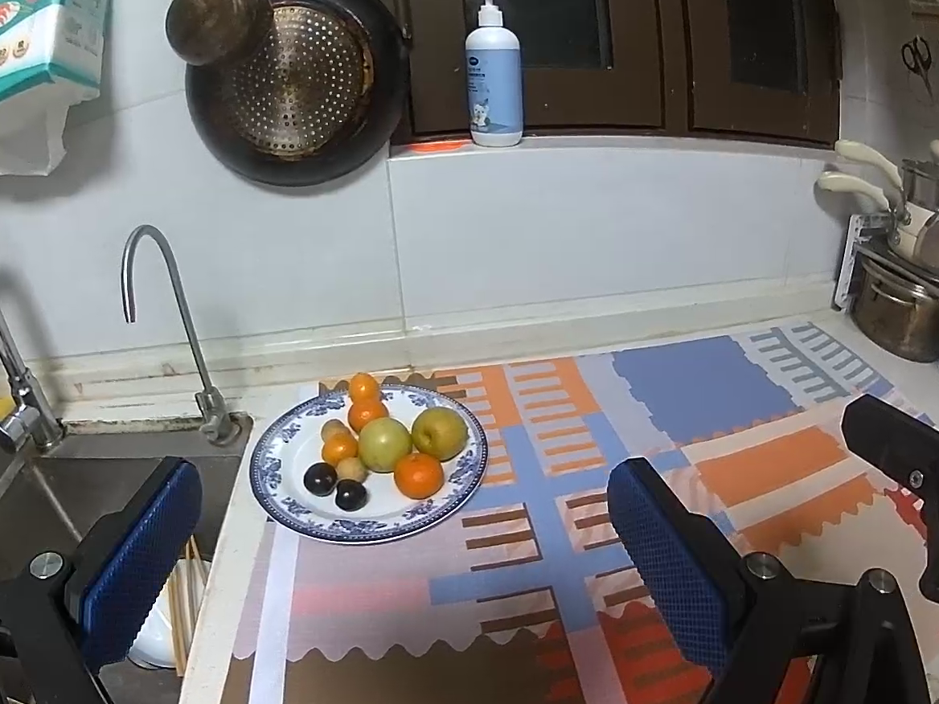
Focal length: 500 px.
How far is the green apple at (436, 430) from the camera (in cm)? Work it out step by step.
Physical size ≈ 5.0 cm
Edges: (414, 421), (466, 444)
Apparent size = √((466 − 414)² + (444 − 421)²) = 57 px
Depth = focal length × physical size ÷ apparent size = 500 × 5.0 ÷ 57 = 43.9 cm
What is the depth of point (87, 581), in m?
0.06
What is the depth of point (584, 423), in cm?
46.1
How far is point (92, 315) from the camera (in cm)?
54.8
